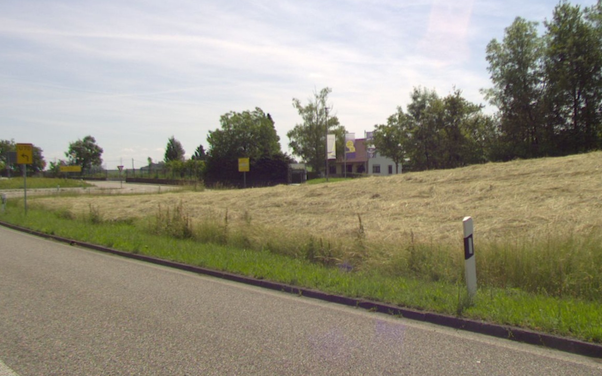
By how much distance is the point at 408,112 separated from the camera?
38.1m

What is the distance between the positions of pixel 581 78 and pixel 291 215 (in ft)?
71.4

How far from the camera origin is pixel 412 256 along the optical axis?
884cm

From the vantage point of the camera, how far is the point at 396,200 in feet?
50.4

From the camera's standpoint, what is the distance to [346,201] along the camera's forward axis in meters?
17.2

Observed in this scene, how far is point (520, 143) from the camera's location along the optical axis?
30.7 meters

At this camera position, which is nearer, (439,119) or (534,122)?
(534,122)

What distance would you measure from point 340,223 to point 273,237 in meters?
2.25

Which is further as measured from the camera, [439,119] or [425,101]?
[425,101]

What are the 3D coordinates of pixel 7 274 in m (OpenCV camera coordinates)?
(-5.08, 1.47, 9.73)

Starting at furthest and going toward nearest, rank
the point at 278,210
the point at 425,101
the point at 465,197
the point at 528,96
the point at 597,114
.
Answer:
the point at 425,101 > the point at 528,96 > the point at 597,114 > the point at 278,210 > the point at 465,197

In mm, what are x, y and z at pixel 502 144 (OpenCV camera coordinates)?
(13264, -2781, 33162)

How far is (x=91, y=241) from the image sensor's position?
13963 mm

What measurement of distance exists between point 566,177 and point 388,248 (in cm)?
710

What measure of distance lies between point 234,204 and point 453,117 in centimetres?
2185

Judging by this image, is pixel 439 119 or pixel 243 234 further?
pixel 439 119

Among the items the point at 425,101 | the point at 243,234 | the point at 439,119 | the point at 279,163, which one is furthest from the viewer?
the point at 279,163

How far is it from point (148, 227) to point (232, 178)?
200ft

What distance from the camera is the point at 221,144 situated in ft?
261

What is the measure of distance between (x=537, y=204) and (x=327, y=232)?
198 inches

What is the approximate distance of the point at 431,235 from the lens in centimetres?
1069

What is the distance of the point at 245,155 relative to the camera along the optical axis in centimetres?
7428

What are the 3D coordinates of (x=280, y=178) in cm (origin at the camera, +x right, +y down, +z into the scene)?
(-273, -128, 7221)
